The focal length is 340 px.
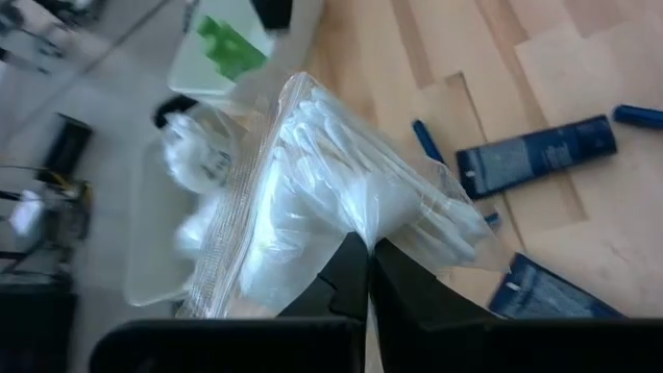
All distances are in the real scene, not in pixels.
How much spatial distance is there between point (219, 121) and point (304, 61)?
126mm

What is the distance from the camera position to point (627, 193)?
216mm

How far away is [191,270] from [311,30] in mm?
322

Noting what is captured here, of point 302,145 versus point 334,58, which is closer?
point 302,145

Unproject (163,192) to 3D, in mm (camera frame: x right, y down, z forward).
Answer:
(-207, 7, 416)

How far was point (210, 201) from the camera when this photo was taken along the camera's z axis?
1.224ft

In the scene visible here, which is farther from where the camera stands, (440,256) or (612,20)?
(612,20)

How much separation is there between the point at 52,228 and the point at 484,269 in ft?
10.109

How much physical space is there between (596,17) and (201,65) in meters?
0.415

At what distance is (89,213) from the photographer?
241.1 centimetres

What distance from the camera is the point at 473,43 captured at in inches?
11.97

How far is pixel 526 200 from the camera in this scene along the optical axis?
0.808 ft

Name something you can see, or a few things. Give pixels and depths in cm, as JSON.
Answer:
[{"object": "white crinkly packet", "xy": [311, 197], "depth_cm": 11.8}]

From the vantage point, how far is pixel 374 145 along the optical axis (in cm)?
12.0

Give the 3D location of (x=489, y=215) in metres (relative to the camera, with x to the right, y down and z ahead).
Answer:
(0.120, 0.022, 0.254)

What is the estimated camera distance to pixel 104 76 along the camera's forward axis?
9.700ft

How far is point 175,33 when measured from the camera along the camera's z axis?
2.480 m

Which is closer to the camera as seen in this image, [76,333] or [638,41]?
[638,41]
